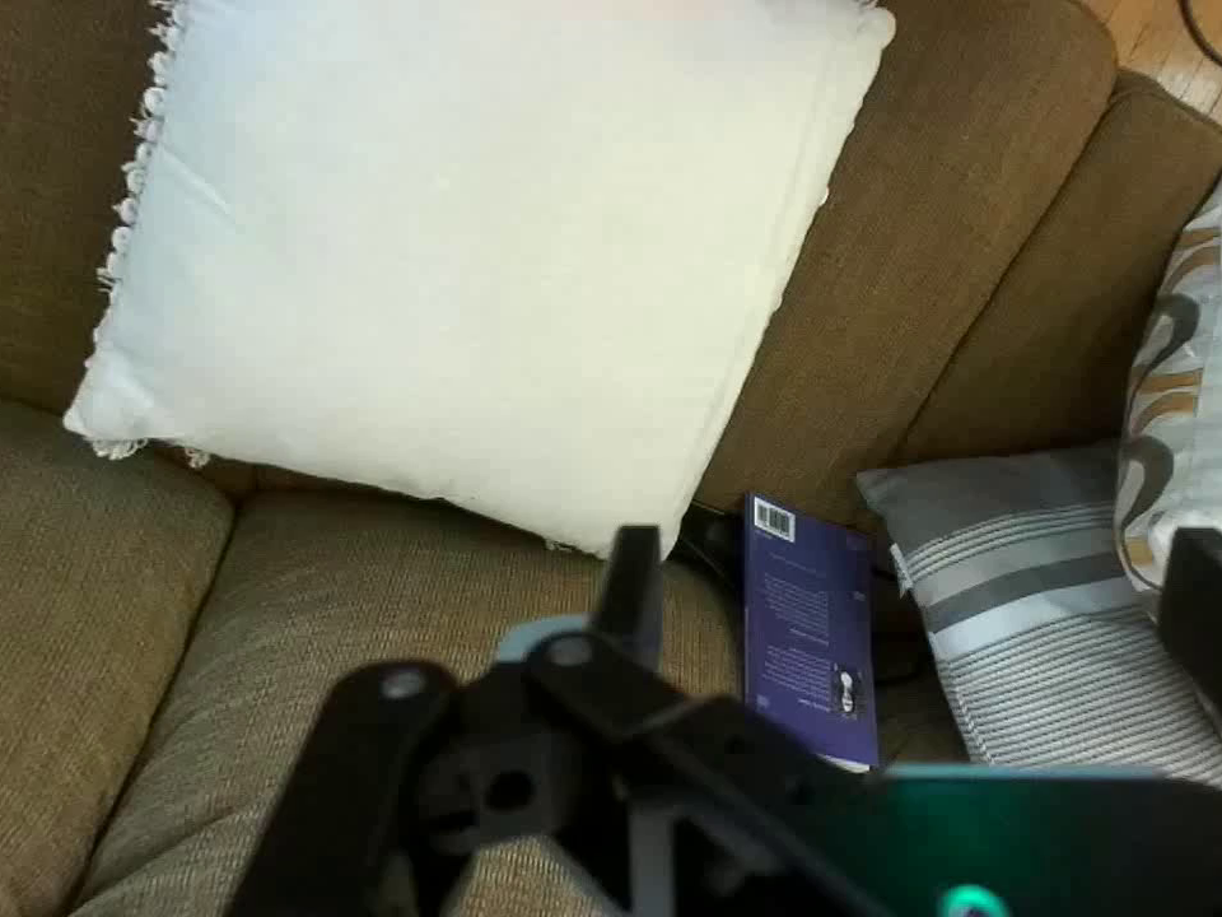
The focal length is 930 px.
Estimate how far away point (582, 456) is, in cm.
70.6
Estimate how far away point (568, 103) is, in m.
0.598
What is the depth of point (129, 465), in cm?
73.8
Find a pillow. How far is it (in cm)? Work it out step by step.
Location: (470, 256)
Opposite edges: (134, 158), (784, 287)
Size in the image = √((784 - 134)² + (287 - 158)²) = 663 px
True size ≈ 42.8 cm
Distance = focal length × true size / size in the image = 930 × 42.8 / 663 = 60.0 cm
